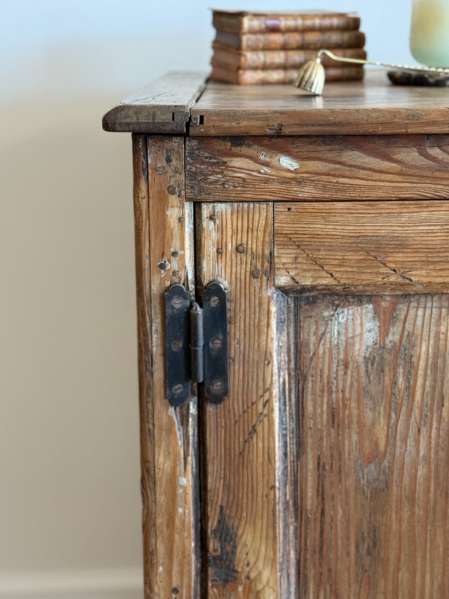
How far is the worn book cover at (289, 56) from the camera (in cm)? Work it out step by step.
Edges: (213, 53), (366, 58)
True size ≈ 21.3 cm
Size in the image = sqrt((366 - 213)^2 + (58 - 53)^2) = 153 px
Focal length ≈ 560 px
Depth = focal length * true size / size in the image = 560 * 21.3 / 153 = 78.0 cm
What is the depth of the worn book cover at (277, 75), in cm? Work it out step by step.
Edges: (210, 74), (363, 75)
True size ≈ 21.4 cm
Size in the image = sqrt((363 - 210)^2 + (75 - 74)^2) = 153 px
Depth = focal length * true size / size in the image = 560 * 21.4 / 153 = 78.3 cm
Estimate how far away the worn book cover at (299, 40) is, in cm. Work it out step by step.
Edges: (214, 40), (365, 40)
True size ≈ 21.1 cm
Size in the image = 365 - 214 = 151 px
Depth = focal length * true size / size in the image = 560 * 21.1 / 151 = 78.3 cm
